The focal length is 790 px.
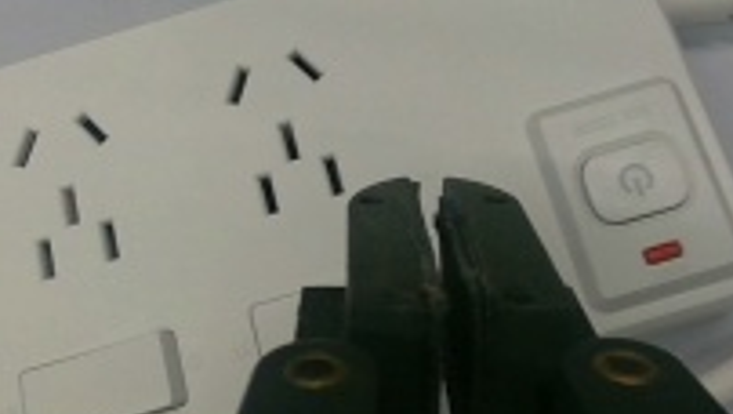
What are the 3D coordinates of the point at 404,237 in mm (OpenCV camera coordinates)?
(4, 3, 89)

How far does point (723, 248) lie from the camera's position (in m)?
0.137

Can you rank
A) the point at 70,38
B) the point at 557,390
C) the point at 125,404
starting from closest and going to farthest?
the point at 557,390, the point at 125,404, the point at 70,38

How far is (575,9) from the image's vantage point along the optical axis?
0.153 meters

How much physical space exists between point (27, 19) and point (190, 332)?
99mm

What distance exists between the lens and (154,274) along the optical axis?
0.479ft

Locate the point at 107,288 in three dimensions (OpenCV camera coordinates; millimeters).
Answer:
(-48, 15, 146)

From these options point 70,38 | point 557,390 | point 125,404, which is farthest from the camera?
point 70,38

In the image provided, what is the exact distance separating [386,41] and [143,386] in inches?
3.11

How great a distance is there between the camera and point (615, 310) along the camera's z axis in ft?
0.452

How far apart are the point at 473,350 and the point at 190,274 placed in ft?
0.266

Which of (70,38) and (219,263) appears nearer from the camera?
(219,263)

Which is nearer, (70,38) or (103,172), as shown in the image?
(103,172)

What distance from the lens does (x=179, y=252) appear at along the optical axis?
0.147 m

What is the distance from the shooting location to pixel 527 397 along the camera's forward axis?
0.075 m

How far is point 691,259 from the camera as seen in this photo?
0.450 ft

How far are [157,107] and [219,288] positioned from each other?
0.039 m

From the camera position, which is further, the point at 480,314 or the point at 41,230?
the point at 41,230

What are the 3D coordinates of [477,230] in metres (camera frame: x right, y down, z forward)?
(0.012, 0.003, 0.089)

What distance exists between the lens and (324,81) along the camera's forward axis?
15.3cm

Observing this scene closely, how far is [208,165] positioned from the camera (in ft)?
0.494

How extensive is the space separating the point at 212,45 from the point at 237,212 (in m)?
0.035

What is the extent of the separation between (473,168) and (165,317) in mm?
63
